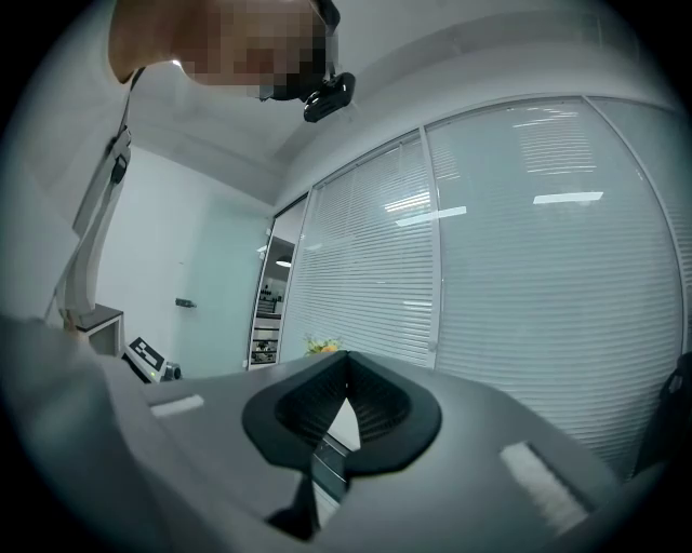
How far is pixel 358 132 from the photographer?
54.47 inches

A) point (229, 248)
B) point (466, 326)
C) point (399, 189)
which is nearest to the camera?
point (466, 326)

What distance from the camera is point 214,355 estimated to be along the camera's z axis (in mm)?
1507

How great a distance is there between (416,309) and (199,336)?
2.204 meters

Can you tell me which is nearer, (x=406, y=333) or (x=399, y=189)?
(x=406, y=333)

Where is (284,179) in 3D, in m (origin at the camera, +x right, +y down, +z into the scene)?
(-0.990, -1.480, 2.310)

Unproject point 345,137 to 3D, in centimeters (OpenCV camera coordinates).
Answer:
(-1.7, -150.5, 151.6)

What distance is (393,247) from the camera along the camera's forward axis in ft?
2.537

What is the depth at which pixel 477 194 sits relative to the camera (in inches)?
20.99

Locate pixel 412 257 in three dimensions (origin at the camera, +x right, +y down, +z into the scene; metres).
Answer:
(0.287, -0.065, 0.686)

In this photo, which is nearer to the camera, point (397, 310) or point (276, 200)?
point (397, 310)

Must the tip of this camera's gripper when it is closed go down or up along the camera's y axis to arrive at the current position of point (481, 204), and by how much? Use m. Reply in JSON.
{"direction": "up", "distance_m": 0.324}

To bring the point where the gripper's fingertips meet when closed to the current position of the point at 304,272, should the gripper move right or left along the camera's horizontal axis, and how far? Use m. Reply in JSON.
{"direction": "left", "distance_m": 0.323}

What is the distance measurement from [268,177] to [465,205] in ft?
8.420

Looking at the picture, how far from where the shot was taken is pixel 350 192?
116.1 centimetres

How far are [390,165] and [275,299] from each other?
2.201m

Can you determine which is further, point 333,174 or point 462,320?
point 333,174

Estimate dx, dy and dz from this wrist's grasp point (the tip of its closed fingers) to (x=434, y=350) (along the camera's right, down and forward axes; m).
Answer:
(0.311, 0.220, 0.392)

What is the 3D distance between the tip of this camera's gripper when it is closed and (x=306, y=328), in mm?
1020

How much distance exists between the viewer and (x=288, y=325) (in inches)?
46.84

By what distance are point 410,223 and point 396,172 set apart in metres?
0.422

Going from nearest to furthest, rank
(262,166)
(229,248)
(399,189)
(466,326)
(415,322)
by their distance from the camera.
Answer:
(466,326), (415,322), (399,189), (229,248), (262,166)

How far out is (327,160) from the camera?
157.9 centimetres

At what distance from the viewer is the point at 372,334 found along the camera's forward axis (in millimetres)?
709

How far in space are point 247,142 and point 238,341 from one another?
2.831 m

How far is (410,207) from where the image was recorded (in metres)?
0.766

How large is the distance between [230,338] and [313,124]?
293.7 cm
